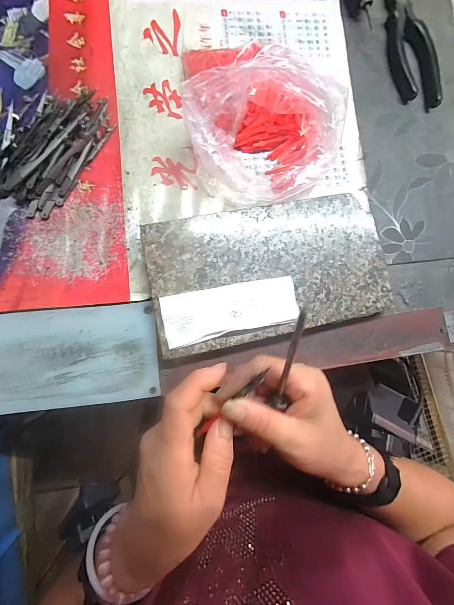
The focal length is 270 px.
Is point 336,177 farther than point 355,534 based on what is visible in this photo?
Yes

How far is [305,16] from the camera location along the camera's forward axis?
1.087 ft

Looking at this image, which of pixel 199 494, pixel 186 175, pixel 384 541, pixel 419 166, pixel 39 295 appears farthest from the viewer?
pixel 419 166

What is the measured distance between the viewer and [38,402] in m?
0.259

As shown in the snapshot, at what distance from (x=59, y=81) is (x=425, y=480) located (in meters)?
0.561

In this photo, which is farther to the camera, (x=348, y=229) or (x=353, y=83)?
(x=353, y=83)

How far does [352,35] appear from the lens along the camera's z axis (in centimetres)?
33.5

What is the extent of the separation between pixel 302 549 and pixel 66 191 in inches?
15.55

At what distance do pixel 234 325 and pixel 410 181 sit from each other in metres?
0.280

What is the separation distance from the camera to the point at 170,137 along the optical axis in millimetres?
302

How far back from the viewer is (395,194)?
0.327 meters

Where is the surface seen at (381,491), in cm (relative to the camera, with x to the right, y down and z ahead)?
(13.4, 16.5, 23.7)

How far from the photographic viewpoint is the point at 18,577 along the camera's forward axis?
1.308 feet

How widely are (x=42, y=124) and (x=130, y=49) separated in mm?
138

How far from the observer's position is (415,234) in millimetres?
323

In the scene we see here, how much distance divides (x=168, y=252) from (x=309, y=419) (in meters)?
0.191

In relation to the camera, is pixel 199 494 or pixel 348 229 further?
pixel 348 229

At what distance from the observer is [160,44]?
310mm

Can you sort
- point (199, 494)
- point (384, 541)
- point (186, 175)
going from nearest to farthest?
1. point (199, 494)
2. point (384, 541)
3. point (186, 175)

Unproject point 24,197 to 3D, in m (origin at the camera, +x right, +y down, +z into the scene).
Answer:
(-0.201, -0.104, 0.271)

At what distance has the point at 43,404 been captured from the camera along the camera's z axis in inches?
10.19

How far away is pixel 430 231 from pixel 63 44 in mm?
465

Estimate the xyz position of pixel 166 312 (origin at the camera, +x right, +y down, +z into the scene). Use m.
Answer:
(-0.057, 0.009, 0.256)
